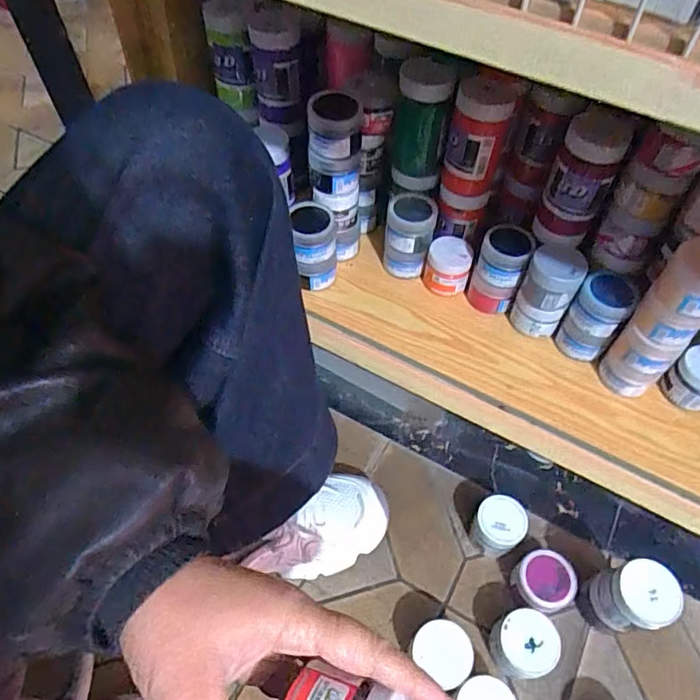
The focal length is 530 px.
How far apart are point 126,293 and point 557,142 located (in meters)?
0.49

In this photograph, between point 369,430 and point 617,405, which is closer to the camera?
point 617,405

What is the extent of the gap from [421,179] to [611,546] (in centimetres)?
49.8

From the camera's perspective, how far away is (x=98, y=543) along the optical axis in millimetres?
219

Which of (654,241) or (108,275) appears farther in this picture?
(654,241)

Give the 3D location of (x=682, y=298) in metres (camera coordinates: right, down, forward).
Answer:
(0.305, -0.047, 0.476)

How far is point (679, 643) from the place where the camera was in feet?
1.81

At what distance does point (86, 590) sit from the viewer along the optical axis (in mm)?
221

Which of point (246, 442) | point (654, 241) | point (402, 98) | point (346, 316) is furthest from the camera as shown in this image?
point (346, 316)

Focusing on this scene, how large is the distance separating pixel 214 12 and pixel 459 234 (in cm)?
39.3

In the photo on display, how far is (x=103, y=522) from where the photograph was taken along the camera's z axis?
221 millimetres

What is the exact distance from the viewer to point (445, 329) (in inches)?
25.94

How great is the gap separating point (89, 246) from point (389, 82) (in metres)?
0.42

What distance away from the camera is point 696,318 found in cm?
48.4

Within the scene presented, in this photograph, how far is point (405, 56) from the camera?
0.57 meters

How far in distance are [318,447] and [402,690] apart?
317 mm

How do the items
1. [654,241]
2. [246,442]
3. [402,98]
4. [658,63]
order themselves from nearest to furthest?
[658,63] → [246,442] → [654,241] → [402,98]

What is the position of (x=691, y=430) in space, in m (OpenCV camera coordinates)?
(0.379, 0.089, 0.573)

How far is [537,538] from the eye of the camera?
0.63m

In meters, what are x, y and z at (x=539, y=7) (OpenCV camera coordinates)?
(0.109, -0.196, 0.304)

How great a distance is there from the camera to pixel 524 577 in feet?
1.85

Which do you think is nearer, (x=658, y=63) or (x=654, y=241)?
(x=658, y=63)

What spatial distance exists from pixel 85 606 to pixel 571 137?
1.760ft
